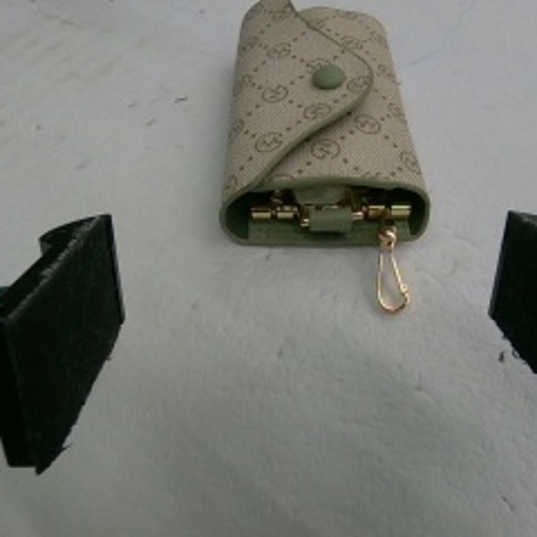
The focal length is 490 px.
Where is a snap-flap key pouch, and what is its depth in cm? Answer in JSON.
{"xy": [325, 186], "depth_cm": 14.0}
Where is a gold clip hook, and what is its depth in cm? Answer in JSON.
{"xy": [388, 231], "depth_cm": 14.8}
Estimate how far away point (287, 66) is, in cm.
16.0
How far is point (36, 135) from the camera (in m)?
0.19
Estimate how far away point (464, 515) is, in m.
0.11
